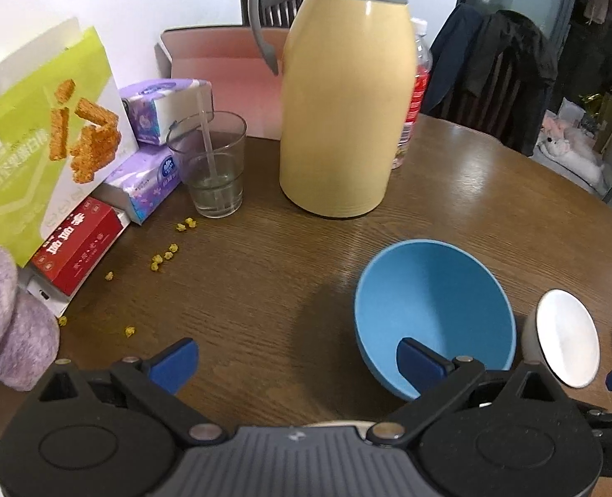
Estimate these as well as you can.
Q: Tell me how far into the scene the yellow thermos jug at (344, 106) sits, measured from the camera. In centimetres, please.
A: 26.0
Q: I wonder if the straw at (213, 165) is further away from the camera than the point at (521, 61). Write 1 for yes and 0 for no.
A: 0
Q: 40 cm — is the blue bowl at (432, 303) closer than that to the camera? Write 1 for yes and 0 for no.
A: 1
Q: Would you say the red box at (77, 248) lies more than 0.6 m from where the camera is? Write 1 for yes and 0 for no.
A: 0
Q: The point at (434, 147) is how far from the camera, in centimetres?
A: 49.5
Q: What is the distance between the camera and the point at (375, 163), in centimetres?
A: 32.2
